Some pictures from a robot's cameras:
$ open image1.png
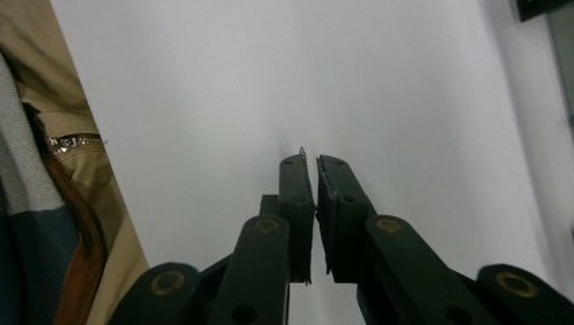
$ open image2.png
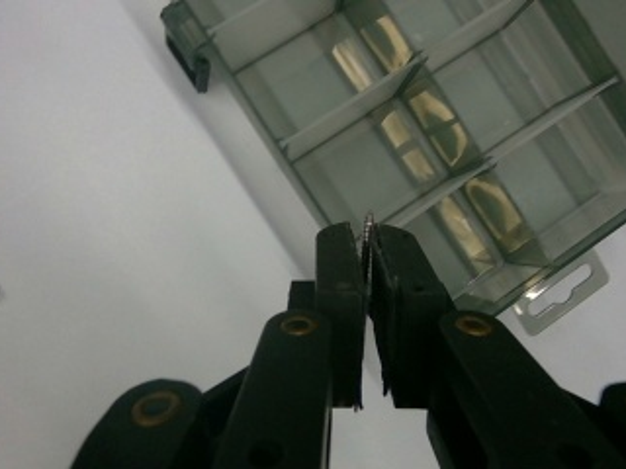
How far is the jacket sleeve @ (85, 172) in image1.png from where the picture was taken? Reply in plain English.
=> Approximately 0.195 meters.
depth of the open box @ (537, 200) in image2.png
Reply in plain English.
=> The camera is 0.199 meters from the open box @ (537, 200) in image2.png.
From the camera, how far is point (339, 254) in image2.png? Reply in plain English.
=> 0.090 meters, roughly.
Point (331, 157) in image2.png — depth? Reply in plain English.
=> Around 0.195 meters.
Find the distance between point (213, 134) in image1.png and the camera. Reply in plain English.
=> It's 0.127 meters away.
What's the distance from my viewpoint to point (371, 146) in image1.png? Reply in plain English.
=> Looks like 0.127 meters.
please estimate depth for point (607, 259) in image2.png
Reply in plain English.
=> About 0.202 meters.
